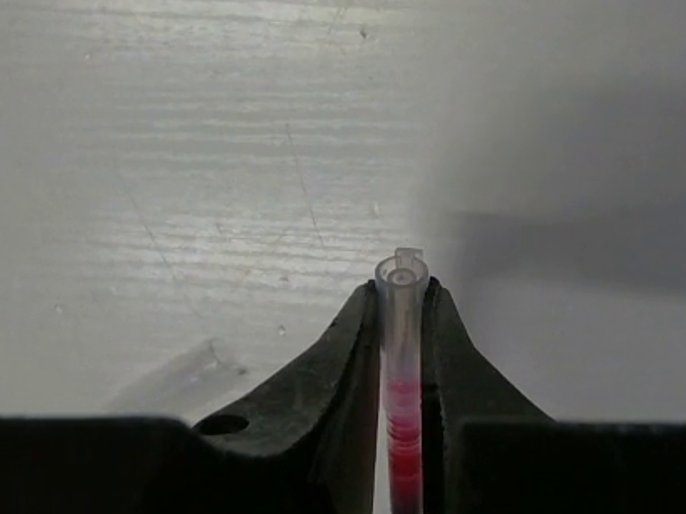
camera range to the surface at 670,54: 5.4 inches.
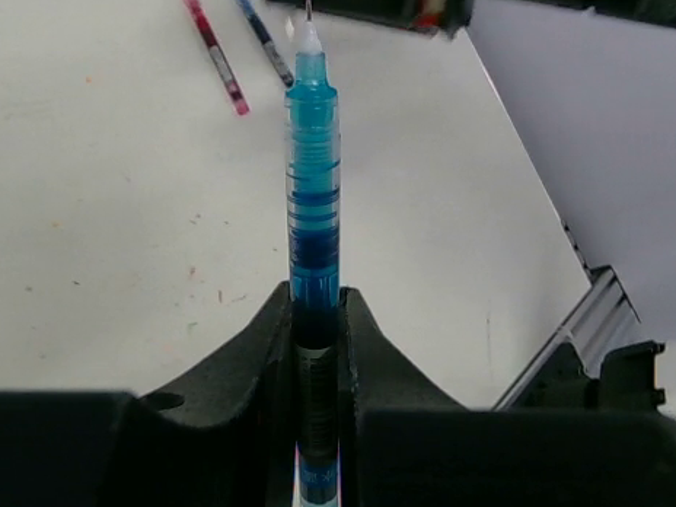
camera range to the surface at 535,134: 30.8 inches.
